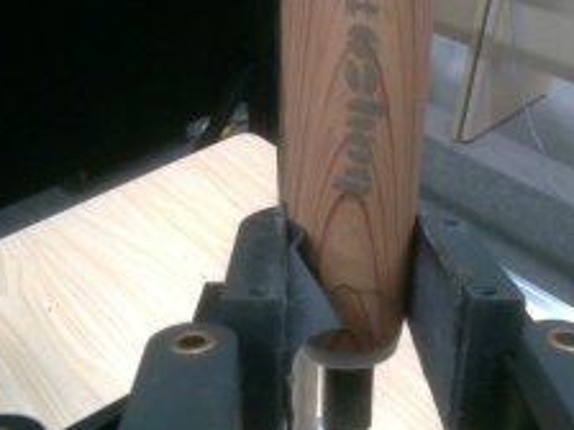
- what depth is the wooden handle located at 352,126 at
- Around 9.0cm.
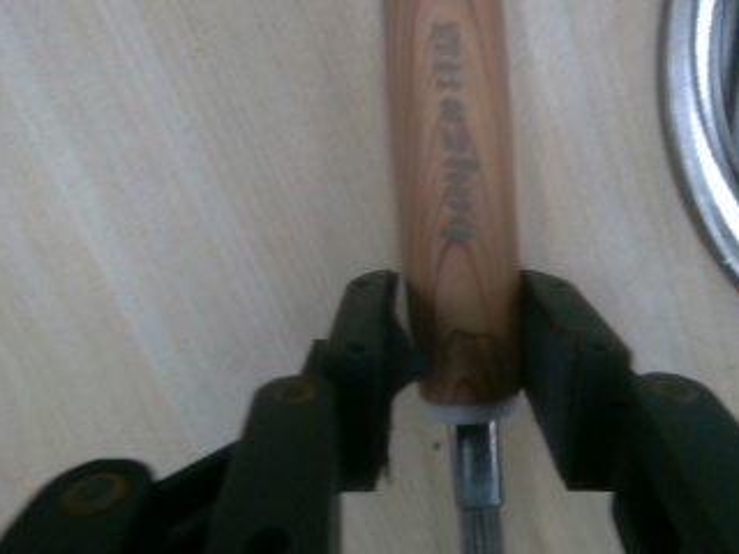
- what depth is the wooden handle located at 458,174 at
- Around 8.3cm.
